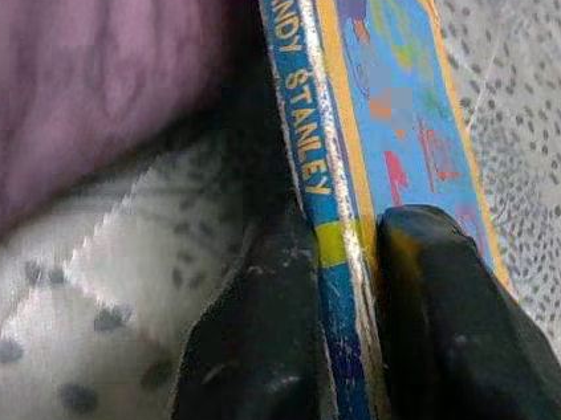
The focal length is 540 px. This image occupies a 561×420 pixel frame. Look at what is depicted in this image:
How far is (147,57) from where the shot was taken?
0.10m

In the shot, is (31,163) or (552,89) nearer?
(31,163)

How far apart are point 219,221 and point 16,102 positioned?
66 millimetres

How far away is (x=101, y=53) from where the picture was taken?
0.09 metres

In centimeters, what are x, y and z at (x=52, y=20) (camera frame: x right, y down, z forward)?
(-3.3, -2.8, 8.0)

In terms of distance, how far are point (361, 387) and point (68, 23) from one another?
69 mm

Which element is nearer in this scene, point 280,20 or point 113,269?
point 280,20

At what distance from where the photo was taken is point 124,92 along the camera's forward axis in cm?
9.5

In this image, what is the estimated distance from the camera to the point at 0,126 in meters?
0.07

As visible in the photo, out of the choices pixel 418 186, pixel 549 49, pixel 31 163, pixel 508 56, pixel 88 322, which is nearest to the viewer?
pixel 31 163

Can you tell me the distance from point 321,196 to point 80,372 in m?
0.06

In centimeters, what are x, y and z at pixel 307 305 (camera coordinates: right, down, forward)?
(0.3, 1.2, 6.8)

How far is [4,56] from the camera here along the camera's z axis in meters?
0.07

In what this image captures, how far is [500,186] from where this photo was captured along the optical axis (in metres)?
0.24

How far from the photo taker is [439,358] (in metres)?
0.06

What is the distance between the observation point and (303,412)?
62 millimetres

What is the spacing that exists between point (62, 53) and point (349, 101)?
1.92 inches

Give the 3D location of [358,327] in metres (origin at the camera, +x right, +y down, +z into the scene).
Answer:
(0.011, 0.017, 0.077)

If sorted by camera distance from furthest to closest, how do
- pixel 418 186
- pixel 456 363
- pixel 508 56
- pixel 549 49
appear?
1. pixel 549 49
2. pixel 508 56
3. pixel 418 186
4. pixel 456 363

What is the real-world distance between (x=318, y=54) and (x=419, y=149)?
0.07 m

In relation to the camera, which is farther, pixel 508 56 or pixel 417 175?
pixel 508 56

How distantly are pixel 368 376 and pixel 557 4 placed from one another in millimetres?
406

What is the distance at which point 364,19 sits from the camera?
0.433 ft
